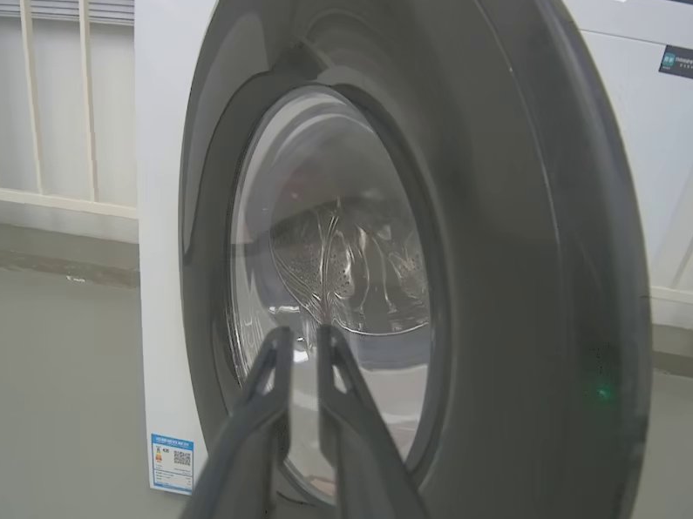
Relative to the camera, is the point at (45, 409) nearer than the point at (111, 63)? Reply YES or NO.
YES
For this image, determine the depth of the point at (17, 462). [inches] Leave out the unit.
25.4
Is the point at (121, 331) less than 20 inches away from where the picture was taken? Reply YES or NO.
NO
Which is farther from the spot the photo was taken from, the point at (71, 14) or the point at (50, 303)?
point at (50, 303)
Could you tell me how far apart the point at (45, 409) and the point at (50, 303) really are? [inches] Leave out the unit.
19.2
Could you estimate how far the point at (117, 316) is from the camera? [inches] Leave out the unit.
44.4
